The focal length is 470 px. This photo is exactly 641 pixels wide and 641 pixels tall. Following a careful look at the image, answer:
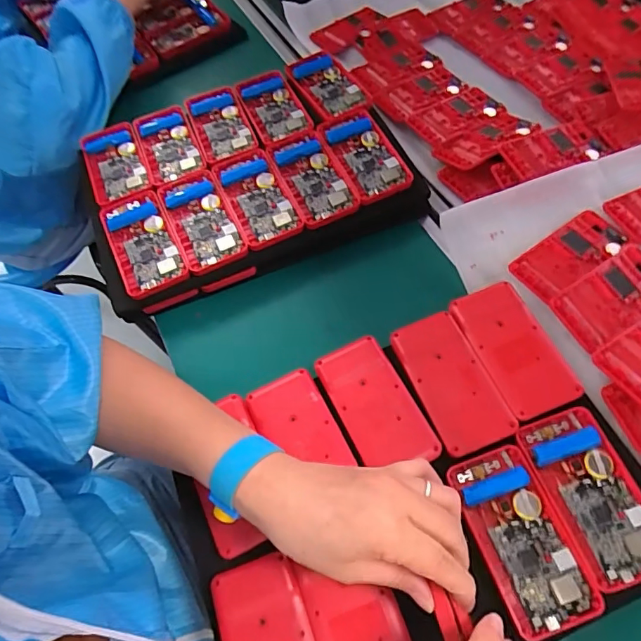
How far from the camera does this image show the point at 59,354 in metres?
0.34

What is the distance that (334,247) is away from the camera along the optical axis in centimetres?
49.8

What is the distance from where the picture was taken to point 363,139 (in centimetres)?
50.8

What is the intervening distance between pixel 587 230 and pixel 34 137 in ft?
2.02

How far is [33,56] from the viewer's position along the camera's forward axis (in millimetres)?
507

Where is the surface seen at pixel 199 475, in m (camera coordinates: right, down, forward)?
(-0.083, 0.107, 0.327)

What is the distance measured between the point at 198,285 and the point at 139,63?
0.40 metres

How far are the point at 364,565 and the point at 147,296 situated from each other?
30.8cm

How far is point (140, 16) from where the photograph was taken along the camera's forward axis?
71.4 centimetres

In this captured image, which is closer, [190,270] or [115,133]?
[190,270]

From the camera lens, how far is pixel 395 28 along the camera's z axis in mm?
656

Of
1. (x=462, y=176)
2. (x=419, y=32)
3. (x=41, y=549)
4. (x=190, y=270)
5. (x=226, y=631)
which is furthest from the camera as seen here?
(x=419, y=32)

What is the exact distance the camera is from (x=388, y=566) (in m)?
0.29

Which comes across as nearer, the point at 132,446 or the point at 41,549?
the point at 41,549

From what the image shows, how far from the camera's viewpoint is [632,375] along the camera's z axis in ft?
1.31

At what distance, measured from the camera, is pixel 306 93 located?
54.9 cm

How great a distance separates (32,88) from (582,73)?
2.151ft

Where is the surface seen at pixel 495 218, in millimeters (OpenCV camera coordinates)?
(177, -103, 478)

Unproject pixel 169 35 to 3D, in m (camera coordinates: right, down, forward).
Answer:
(-0.215, -0.407, 0.675)

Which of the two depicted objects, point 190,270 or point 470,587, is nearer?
point 470,587

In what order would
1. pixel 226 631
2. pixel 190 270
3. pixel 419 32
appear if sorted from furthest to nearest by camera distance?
pixel 419 32 → pixel 190 270 → pixel 226 631

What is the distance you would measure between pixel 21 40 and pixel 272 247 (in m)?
0.36

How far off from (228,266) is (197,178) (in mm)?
111
